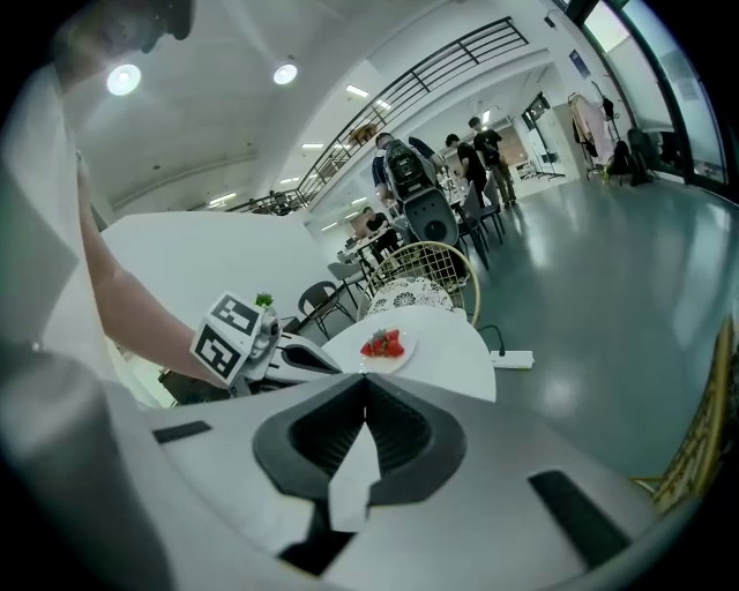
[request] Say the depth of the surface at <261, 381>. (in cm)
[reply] Its depth is about 18.1 centimetres.
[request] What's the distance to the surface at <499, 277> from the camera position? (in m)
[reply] 1.311 metres.
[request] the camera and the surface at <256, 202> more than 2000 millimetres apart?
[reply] Yes
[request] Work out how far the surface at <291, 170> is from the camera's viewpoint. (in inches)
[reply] Somewhere near 183.8 inches.
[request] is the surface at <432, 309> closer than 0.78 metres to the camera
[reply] Yes
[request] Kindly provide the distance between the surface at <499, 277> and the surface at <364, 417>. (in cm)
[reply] Just about 168.0 centimetres.
